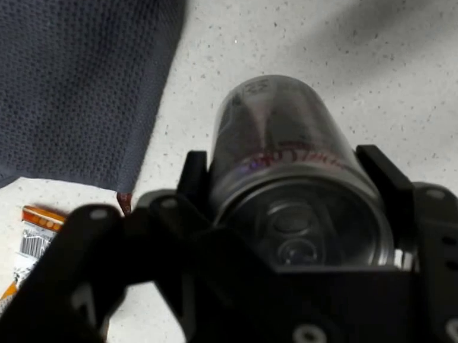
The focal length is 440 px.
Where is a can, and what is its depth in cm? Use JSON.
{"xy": [293, 195], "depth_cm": 11.7}
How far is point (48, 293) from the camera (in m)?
0.089
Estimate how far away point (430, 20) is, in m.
0.300
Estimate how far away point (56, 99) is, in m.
0.317
